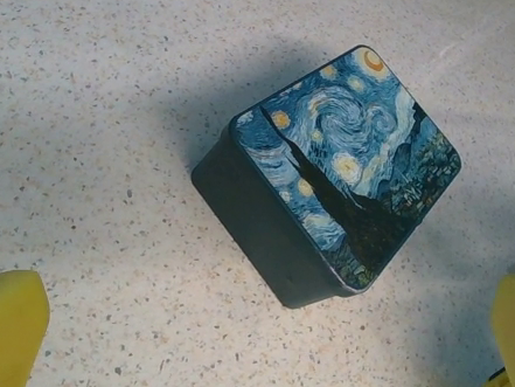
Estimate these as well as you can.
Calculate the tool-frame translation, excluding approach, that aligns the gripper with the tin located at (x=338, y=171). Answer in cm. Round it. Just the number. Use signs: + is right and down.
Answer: [4, 9]
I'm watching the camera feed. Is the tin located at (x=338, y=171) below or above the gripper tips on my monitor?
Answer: above
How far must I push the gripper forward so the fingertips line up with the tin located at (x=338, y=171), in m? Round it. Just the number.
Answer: 0.18
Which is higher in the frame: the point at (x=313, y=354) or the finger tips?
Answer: the finger tips
